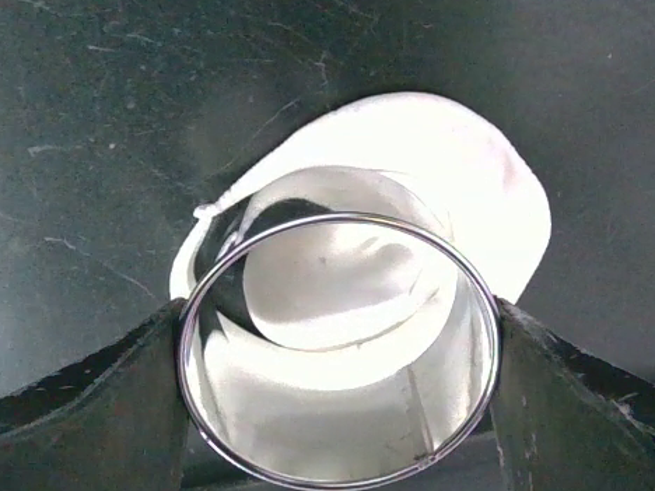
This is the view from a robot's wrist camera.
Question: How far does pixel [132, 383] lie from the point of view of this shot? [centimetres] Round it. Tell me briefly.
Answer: In camera coordinates, pixel [132, 383] has a depth of 10 cm.

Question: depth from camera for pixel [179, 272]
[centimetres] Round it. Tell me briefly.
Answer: The estimated depth of pixel [179, 272] from the camera is 16 cm.

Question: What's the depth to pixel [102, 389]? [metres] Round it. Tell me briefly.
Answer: From where the picture was taken, pixel [102, 389] is about 0.09 m away.

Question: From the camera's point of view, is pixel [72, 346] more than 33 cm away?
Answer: No.

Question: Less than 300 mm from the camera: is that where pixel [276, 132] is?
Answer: Yes.

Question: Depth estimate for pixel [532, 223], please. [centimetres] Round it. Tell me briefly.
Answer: From where the picture was taken, pixel [532, 223] is about 17 cm away.

